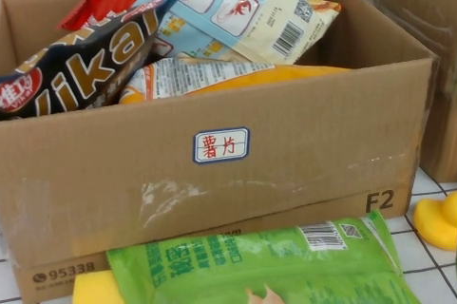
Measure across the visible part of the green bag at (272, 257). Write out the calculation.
Actual size ≈ 20.1 cm
Endpoints: (108, 257), (397, 257)
Size in the image = 397 − 108 = 289 px
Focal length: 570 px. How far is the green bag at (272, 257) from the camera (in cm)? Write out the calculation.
Depth = focal length × actual size ÷ size in the image = 570 × 20.1 ÷ 289 = 39.6 cm
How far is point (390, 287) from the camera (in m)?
0.37
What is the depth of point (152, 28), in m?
0.39
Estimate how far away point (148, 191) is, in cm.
37.3
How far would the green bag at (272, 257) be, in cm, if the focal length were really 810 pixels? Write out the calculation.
Depth = focal length × actual size ÷ size in the image = 810 × 20.1 ÷ 289 = 56.3 cm
